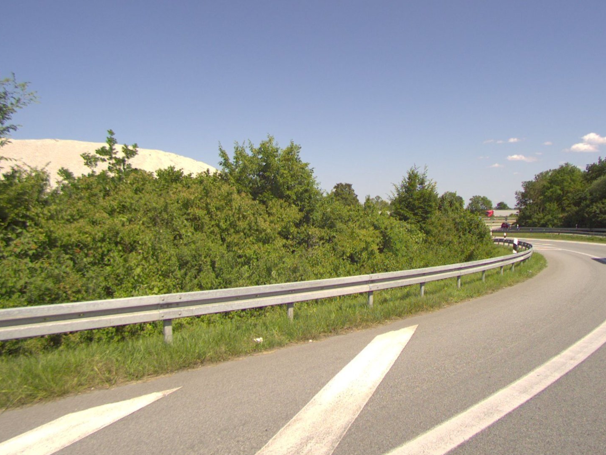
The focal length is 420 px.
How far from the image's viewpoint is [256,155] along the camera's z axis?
13532 mm

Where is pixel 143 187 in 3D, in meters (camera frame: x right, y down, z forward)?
(-3.70, -0.89, 9.80)

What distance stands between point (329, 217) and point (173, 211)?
18.7 ft

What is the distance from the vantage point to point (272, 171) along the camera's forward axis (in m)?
12.2

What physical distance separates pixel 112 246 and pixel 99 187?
7.38ft

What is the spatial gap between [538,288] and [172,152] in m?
27.9

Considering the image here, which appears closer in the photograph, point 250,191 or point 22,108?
point 22,108

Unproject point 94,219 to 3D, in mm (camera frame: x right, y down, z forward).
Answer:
(-4344, -152, 8822)

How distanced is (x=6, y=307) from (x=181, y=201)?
5192 millimetres

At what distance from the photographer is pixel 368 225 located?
15.8m

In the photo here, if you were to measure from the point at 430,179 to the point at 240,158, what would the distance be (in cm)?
1056

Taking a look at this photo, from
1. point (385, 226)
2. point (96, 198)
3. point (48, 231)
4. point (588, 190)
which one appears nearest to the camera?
point (48, 231)

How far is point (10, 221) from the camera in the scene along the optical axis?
764 cm

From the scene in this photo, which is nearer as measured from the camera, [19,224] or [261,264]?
[19,224]

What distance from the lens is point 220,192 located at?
35.4ft

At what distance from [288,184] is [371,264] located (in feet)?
12.1

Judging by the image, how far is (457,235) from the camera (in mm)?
23271

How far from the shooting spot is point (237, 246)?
10399 mm

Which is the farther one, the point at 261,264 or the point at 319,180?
the point at 319,180

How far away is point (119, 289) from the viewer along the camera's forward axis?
7.81 metres

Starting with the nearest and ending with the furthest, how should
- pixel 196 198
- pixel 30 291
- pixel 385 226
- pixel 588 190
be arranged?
pixel 30 291
pixel 196 198
pixel 385 226
pixel 588 190

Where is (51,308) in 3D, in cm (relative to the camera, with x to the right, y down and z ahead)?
(-390, 121, 659)

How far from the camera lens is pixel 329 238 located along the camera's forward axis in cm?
1405
